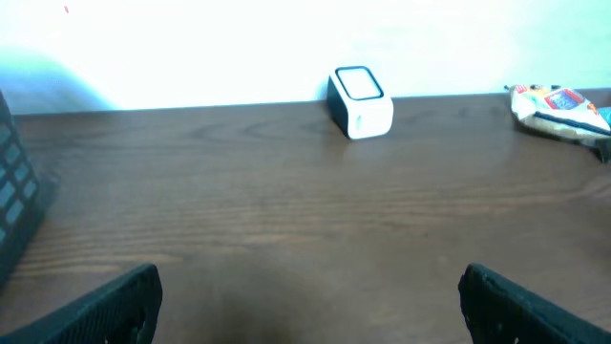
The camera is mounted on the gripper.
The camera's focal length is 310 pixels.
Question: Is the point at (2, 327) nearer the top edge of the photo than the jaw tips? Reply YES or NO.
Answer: NO

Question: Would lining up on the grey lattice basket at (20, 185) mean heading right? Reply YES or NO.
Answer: NO

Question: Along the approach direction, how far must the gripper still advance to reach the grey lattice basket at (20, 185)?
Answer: 207 mm

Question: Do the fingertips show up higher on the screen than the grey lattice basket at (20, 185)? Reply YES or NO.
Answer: NO

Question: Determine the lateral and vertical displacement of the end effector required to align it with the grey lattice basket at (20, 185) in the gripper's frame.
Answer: left 297 mm, then down 79 mm

